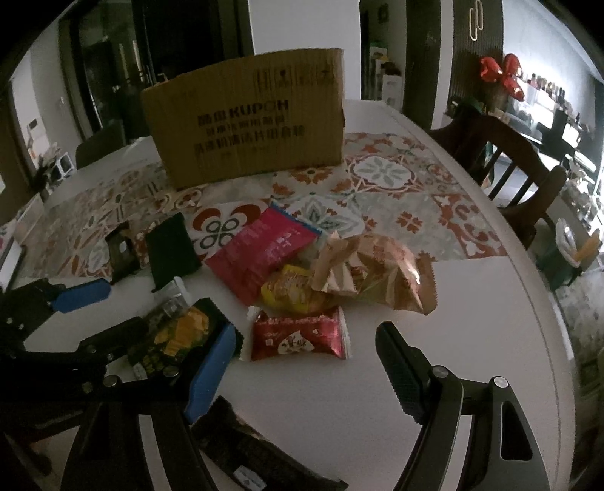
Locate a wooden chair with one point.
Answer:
[521,152]

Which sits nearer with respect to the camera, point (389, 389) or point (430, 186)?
point (389, 389)

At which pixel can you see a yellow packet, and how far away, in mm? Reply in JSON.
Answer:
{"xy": [291, 291], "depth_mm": 146}

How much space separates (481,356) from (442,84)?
2.695 meters

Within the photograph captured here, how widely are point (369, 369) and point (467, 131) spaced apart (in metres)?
0.597

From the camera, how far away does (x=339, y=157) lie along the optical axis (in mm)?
264

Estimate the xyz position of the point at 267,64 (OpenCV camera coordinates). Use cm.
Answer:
(-3.8, -19.1, 16.5)

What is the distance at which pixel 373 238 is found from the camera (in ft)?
0.495

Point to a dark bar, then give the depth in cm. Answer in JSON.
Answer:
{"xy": [249, 453], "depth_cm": 9.0}

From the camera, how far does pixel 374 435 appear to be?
100mm

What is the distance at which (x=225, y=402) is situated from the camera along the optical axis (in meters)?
0.112

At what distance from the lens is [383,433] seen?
0.100 m

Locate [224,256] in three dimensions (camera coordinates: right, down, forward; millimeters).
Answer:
(-62, -3, 170)

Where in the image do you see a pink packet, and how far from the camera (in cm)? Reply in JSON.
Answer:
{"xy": [261, 253], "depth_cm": 16.1}

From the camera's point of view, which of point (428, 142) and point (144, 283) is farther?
point (428, 142)

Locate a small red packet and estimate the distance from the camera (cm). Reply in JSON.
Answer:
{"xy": [298, 337], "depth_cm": 12.4}

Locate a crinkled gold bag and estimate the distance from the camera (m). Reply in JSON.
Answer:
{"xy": [377, 271], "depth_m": 0.134}

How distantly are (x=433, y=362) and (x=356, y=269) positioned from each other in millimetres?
81

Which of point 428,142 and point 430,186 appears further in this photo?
point 428,142

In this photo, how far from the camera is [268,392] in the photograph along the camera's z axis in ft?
0.398

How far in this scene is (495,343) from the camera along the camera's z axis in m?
0.122

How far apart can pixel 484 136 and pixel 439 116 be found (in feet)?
7.118

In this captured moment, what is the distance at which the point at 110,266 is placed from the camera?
19.7 cm
